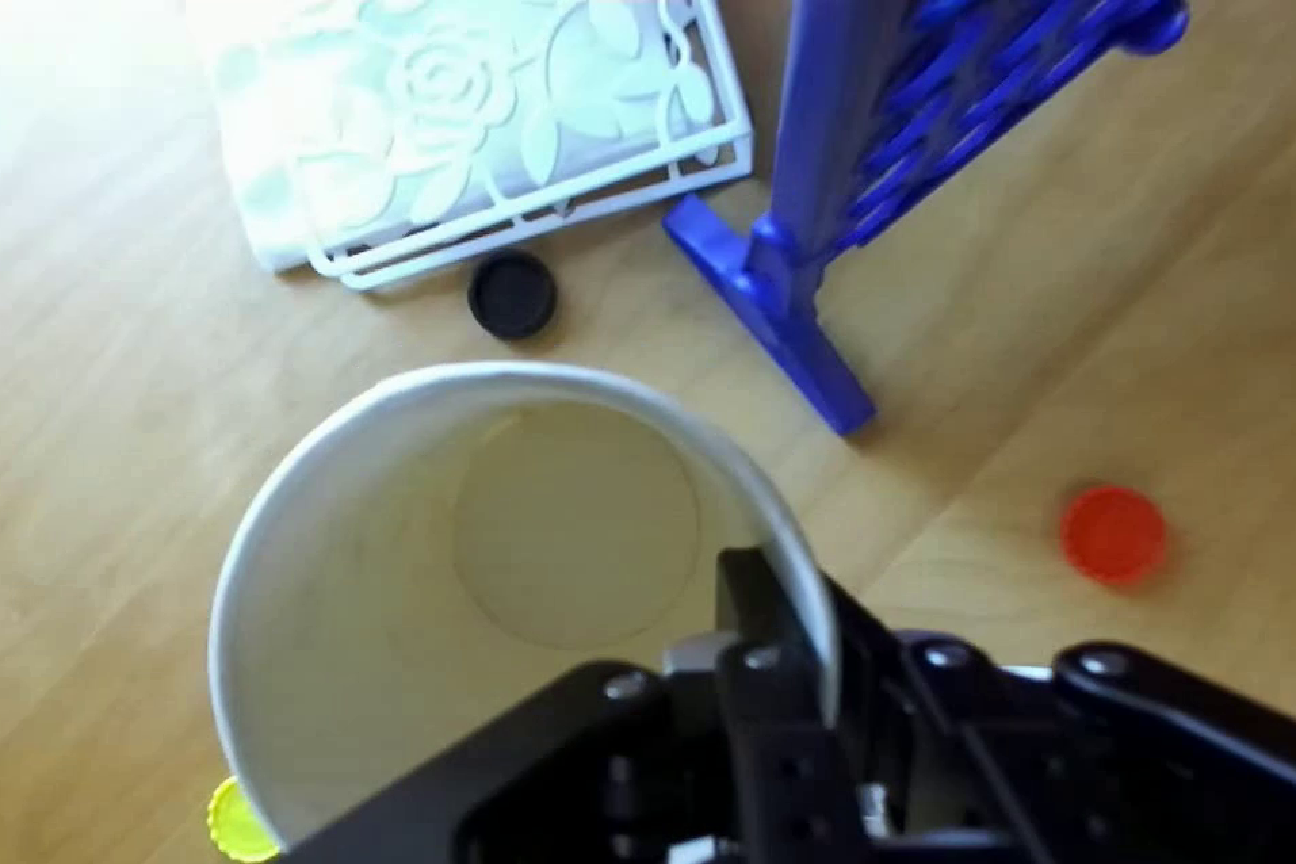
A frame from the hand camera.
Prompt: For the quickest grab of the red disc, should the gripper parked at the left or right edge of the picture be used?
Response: right

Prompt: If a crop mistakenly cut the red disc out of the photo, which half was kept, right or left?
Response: left

